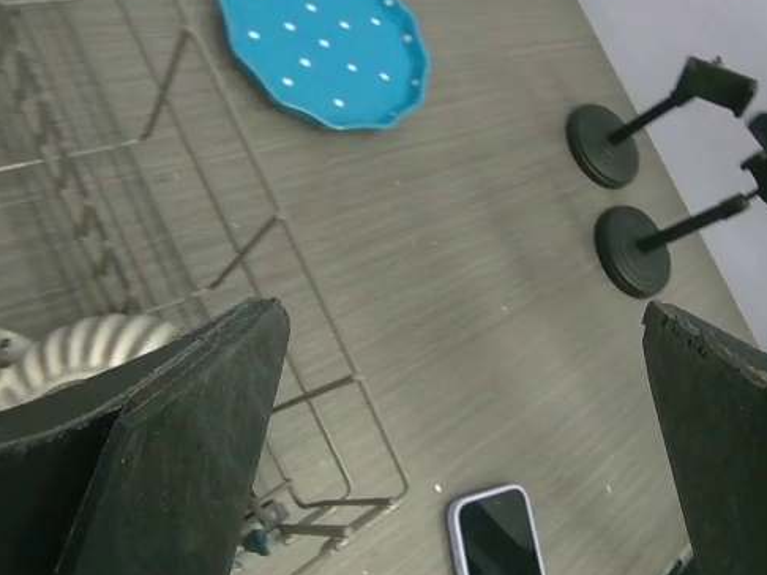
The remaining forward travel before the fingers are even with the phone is 40 mm.
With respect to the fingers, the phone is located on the right.
